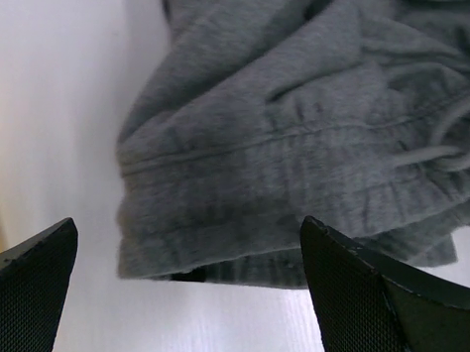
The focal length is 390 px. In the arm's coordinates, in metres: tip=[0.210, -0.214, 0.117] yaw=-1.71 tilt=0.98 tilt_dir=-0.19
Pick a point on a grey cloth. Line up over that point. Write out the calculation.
Grey cloth: at (317, 63)
Where the gripper would land: (178, 225)
Error right in the image ≈ 0.070 m
Error up in the image ≈ 0.079 m
Image right, in the arm's axes = (cos(yaw), sin(yaw)) = (cos(-1.71), sin(-1.71)) = (-0.139, -0.990)
Image up, in the arm's axes = (-sin(yaw), cos(yaw)) = (0.990, -0.139)
Move = error right × image right + error up × image up = 0.070 × (-0.139, -0.990) + 0.079 × (0.990, -0.139) = (0.068, -0.080) m
Target = tip + move = (0.210, -0.214) + (0.068, -0.080) = (0.278, -0.294) m
Distance to move = √(0.068² + (-0.080)²) = 0.105 m
Lined up already (within 0.02 m)? 0.105 ≥ 0.02, so no
